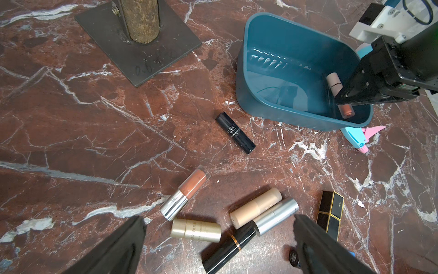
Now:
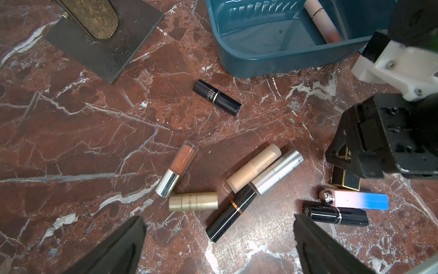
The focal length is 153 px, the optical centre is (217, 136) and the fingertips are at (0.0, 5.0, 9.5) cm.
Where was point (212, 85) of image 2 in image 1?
[233, 120]
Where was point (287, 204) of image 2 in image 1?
[277, 248]
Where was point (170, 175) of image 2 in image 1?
[179, 196]
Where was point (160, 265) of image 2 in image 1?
out of view
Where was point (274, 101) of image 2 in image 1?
[280, 149]
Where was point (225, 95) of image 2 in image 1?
[244, 134]
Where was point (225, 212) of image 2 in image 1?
[224, 247]
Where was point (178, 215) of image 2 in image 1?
[174, 242]
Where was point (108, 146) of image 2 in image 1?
[114, 149]
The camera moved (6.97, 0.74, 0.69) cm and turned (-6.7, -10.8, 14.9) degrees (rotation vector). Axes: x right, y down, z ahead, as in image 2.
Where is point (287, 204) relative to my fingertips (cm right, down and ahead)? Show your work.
Same point in image 1: (277, 248)
Lens distortion: small
Without the rotation = (277, 248) rotated by (6.7, 10.8, -14.9) degrees = (334, 210)
Parallax in x = 334 - 287 = 47 px
Pixels from centre = 334 - 217 = 117 px
Depth = (focal length * move right - pixels from centre * move ahead) / parallax = (153 * 6.97 - 117 * 0.69) / 47 = (1066.41 - 80.73) / 47 = 985.68 / 47 = 21.0 cm
Right of the camera: about 9.5 cm
Down from the camera: about 8.8 cm
Offset = (right, down, depth) - fingertips = (9.5, 8.8, 21.0) - (0.0, 5.0, 9.5) = (9.5, 3.8, 11.5) cm
Between the fingers? no
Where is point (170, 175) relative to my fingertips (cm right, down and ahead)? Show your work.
Same point in image 1: (179, 196)
Lens distortion: small
Without the rotation = (179, 196) rotated by (6.7, 10.8, -14.9) degrees = (223, 179)
Parallax in x = 223 - 170 = 53 px
Pixels from centre = 223 - 217 = 6 px
Depth = (focal length * move right - pixels from centre * move ahead) / parallax = (153 * 6.97 - 6 * 0.69) / 53 = (1066.41 - 4.14) / 53 = 1062.27 / 53 = 20.0 cm
Right of the camera: about -6.2 cm
Down from the camera: about 4.8 cm
Offset = (right, down, depth) - fingertips = (-6.2, 4.8, 20.0) - (0.0, 5.0, 9.5) = (-6.2, -0.2, 10.5) cm
Between the fingers? no
